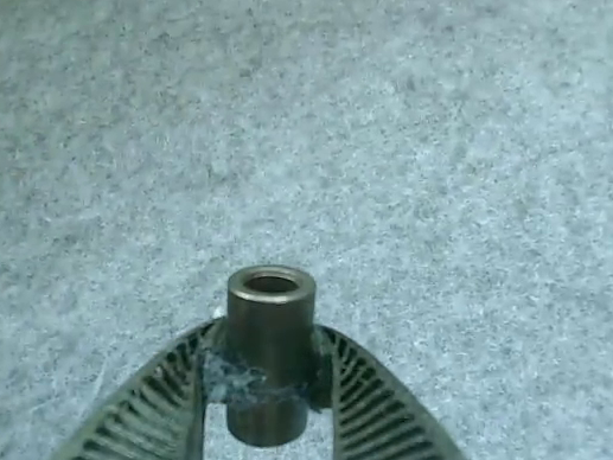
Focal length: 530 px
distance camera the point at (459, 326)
Roughly 202 millimeters
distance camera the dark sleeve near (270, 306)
Roughly 104 millimeters
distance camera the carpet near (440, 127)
Roughly 232 millimeters
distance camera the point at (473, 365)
Roughly 197 millimeters
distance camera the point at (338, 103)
Roughly 242 millimeters
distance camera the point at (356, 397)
Roughly 99 millimeters
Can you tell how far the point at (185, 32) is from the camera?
Roughly 267 millimeters
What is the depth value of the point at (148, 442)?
Roughly 86 millimeters
